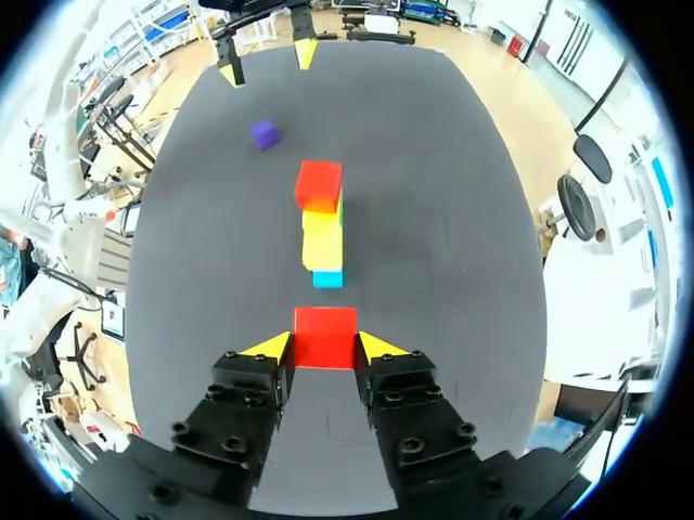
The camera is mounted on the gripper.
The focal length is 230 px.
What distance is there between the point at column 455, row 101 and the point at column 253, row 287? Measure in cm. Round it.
Straight-line distance, the point at column 455, row 101 to the point at column 253, row 287: 49 centimetres.

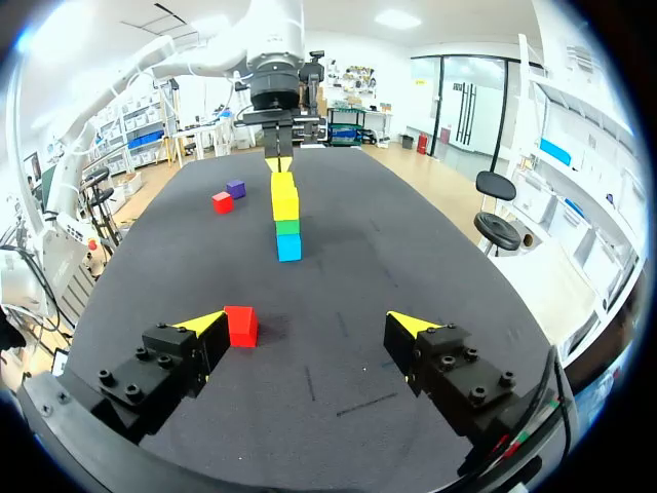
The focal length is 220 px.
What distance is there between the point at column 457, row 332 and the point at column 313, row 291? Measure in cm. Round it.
Straight-line distance, the point at column 457, row 332 to the point at column 313, row 291: 20 centimetres.

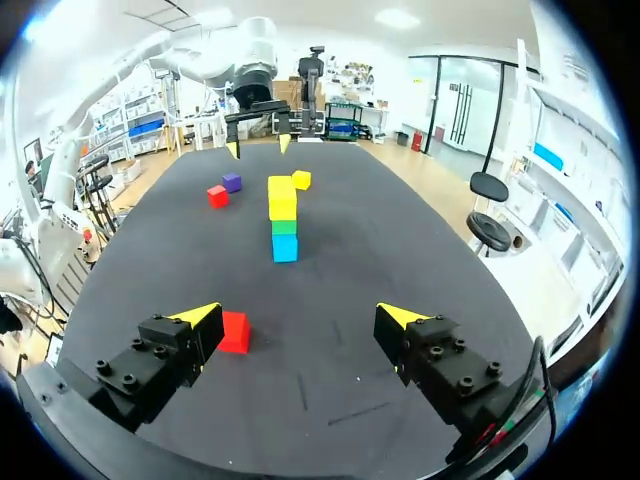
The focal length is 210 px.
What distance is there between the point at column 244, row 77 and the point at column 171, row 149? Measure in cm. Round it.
Straight-line distance, the point at column 244, row 77 to the point at column 171, row 149: 418 centimetres.

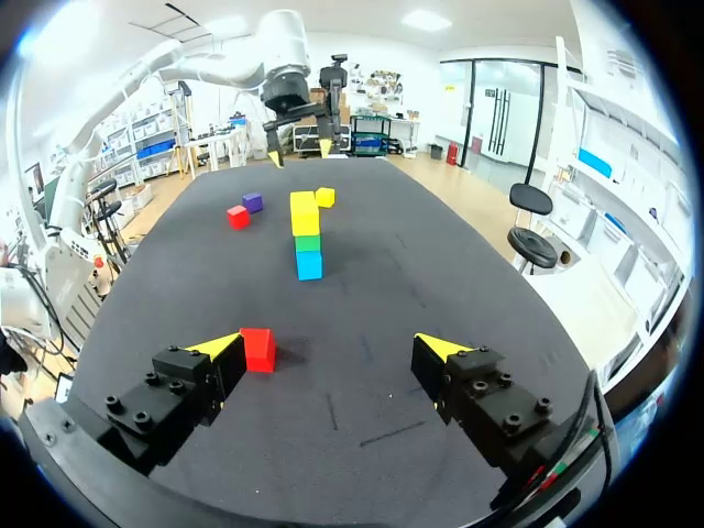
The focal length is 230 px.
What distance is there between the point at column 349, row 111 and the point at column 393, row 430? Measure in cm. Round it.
Straight-line distance, the point at column 349, row 111 to the point at column 393, row 430: 434 centimetres.

